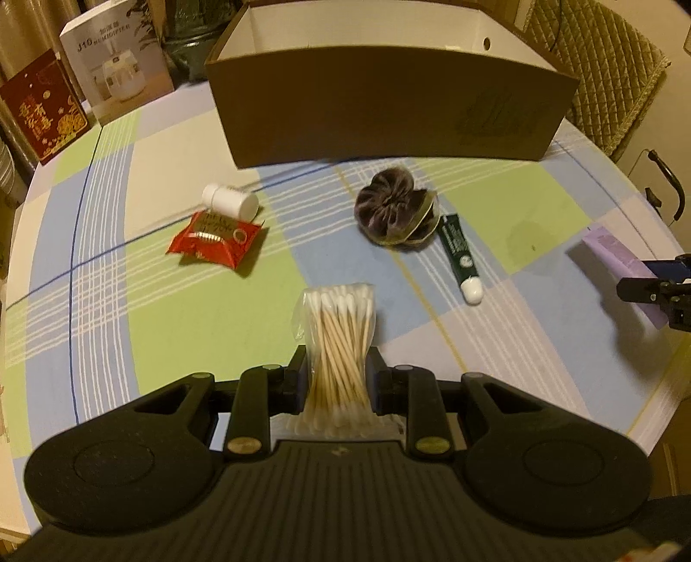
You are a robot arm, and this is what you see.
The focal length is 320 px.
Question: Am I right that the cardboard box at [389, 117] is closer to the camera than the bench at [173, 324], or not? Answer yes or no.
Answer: no

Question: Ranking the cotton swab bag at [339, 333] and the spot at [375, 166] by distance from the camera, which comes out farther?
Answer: spot at [375, 166]

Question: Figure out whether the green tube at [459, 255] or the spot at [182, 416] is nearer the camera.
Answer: spot at [182, 416]

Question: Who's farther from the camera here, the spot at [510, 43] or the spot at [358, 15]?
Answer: spot at [358, 15]

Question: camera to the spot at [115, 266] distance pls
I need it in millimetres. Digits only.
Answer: 242

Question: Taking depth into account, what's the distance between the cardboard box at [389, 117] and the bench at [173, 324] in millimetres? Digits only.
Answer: 244

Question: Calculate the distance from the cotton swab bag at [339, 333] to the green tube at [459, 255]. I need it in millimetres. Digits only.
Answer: 127

